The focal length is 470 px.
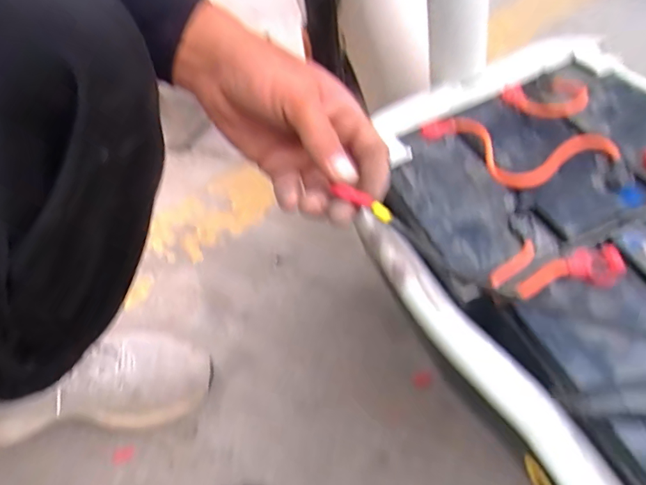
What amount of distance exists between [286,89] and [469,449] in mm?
424

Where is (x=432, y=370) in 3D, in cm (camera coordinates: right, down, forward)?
(13.2, 15.3, 55.9)

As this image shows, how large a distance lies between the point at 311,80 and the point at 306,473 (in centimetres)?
39.4

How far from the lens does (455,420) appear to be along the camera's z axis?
51.8 cm

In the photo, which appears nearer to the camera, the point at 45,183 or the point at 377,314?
the point at 45,183

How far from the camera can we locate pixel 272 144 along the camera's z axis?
12.45 inches

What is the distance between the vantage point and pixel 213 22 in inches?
11.73

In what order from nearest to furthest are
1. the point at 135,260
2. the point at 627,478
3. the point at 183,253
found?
the point at 627,478, the point at 135,260, the point at 183,253

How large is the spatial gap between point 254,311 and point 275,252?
0.300 feet

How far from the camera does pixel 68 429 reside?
52.0 cm

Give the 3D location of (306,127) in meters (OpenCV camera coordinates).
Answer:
(-0.010, -0.069, 0.279)

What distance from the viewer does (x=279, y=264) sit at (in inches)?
26.18

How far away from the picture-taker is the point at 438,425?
0.517 metres

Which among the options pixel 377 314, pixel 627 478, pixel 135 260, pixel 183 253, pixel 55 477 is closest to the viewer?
pixel 627 478

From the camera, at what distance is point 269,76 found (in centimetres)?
27.4

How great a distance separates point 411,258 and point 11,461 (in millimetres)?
479

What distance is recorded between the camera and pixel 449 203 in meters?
0.363

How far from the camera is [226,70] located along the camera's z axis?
295 mm

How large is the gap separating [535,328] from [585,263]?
58 millimetres

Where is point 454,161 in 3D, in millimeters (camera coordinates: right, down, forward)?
(110, -67, 388)

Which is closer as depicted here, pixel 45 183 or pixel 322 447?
pixel 45 183

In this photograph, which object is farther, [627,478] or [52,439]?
[52,439]

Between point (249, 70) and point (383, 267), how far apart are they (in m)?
0.183
